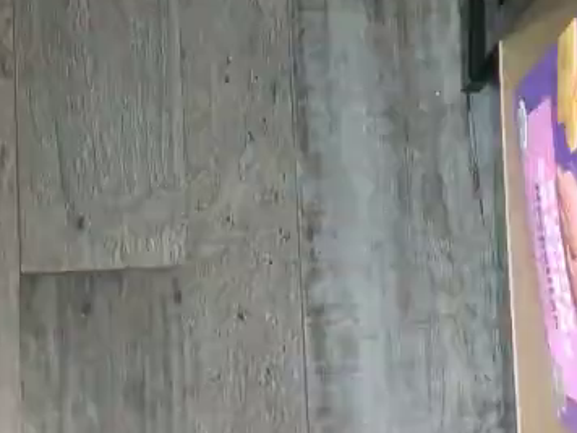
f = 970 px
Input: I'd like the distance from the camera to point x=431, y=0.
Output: That's 495 mm.
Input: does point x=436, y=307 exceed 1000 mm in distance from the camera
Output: nope
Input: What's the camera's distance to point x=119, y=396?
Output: Approximately 479 mm.
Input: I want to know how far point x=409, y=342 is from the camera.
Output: Maybe 478 mm.
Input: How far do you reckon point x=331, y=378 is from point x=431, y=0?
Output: Estimated: 195 mm.
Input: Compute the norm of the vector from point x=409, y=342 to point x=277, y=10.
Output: Best guess: 179 mm.
